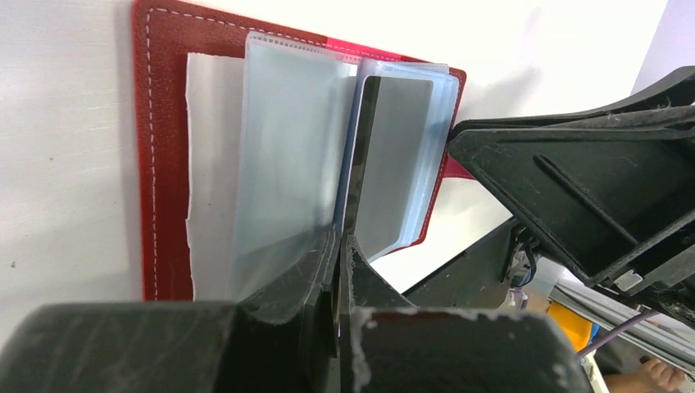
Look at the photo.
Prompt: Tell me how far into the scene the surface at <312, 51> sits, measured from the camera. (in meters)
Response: 0.117 m.

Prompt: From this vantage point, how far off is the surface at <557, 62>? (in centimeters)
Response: 28.3 cm.

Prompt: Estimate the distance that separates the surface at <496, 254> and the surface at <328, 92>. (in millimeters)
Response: 290 mm.

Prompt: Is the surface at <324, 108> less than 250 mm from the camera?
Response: Yep.

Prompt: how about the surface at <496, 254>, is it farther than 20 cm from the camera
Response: Yep.

